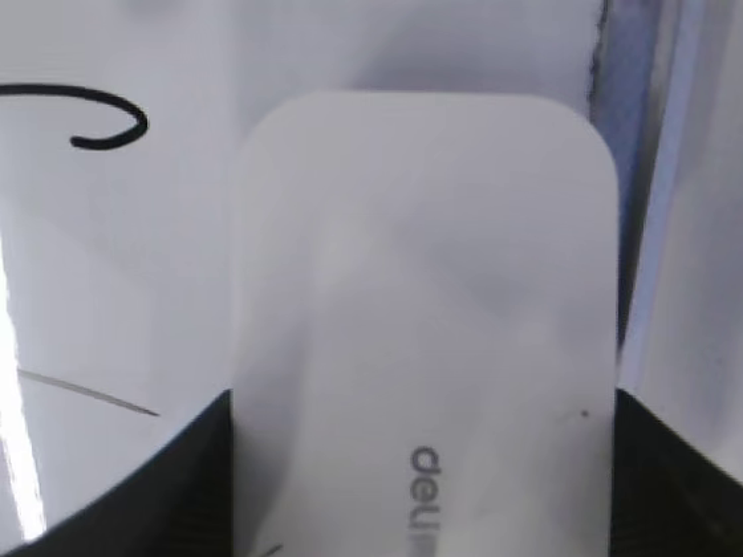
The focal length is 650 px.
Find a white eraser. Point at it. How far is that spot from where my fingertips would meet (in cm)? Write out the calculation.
Where the fingertips would meet: pixel (421, 430), depth: about 12.1 cm
White eraser: pixel (425, 333), depth: about 10.4 cm
Ahead = object depth - fingertip depth = 10.4 - 12.1 = -1.7 cm
Right of the fingertips: about 0.1 cm
Down from the fingertips: about -1.9 cm
Straight-line distance = sqrt(ahead^2 + right^2 + down^2) = sqrt((-1.7)^2 + 0.1^2 + (-1.9)^2) = 2.6 cm
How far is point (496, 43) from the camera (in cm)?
12.4
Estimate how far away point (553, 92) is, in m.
0.128
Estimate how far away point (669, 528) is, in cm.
8.3
